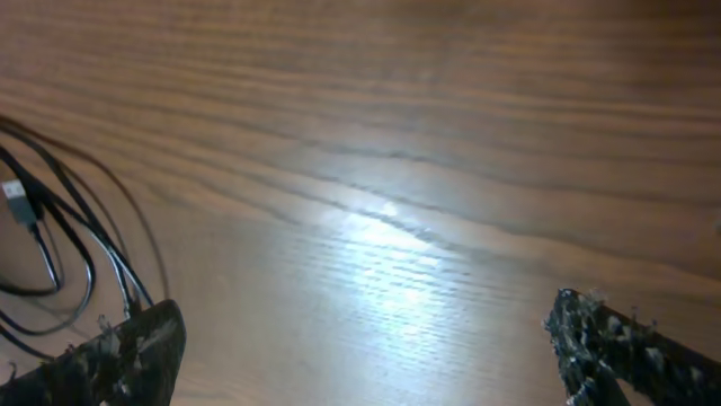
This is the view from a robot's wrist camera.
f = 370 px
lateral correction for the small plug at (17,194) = left
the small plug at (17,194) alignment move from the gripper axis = left: 26.6 cm, then down: 4.1 cm
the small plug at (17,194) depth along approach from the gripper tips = 18.5 cm
